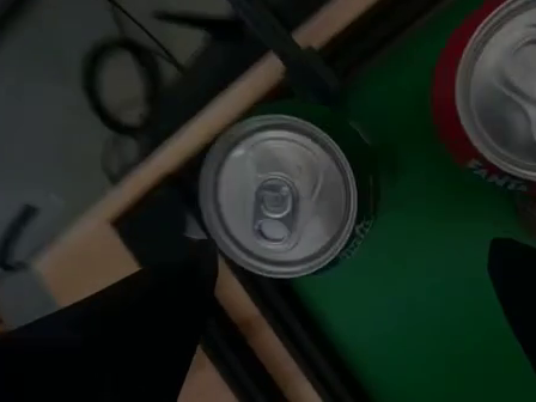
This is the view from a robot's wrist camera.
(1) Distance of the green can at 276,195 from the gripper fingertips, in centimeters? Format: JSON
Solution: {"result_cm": 3.2}
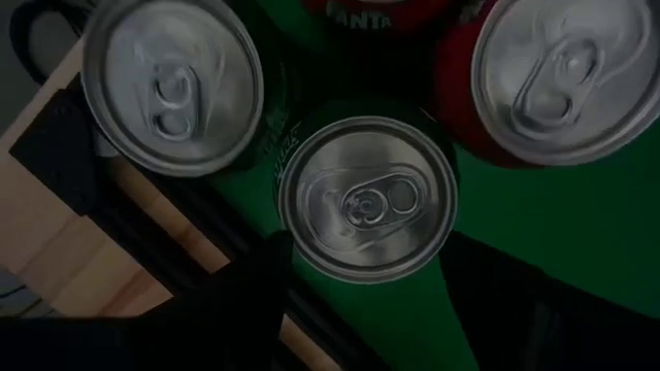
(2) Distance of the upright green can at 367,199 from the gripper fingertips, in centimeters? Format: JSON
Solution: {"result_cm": 1.6}
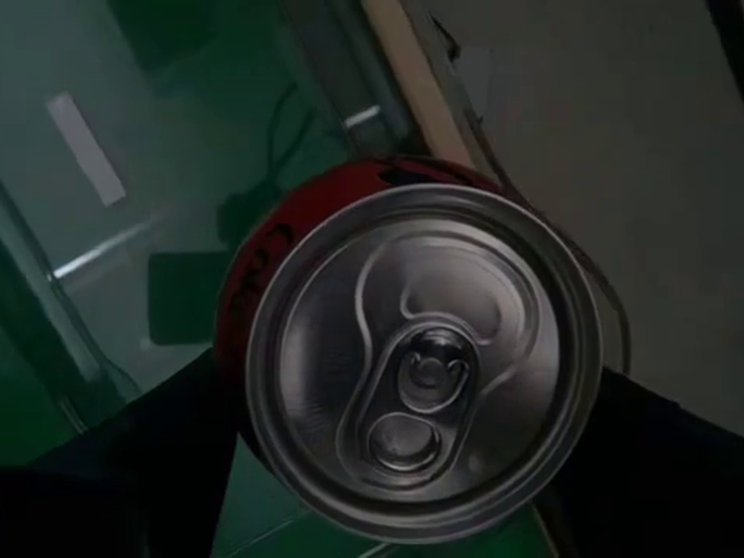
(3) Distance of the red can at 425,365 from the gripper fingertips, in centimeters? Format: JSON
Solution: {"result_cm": 3.4}
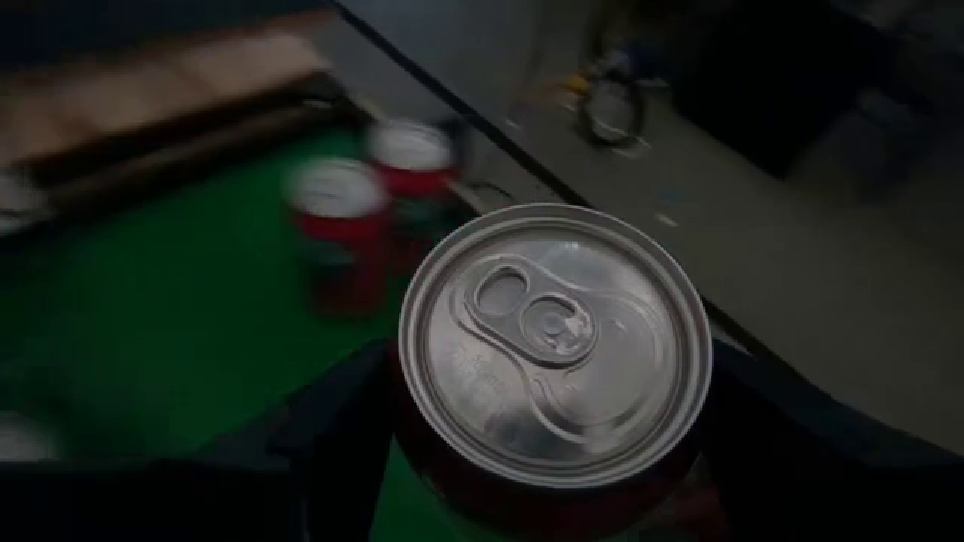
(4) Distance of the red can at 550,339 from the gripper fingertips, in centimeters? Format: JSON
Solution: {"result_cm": 2.5}
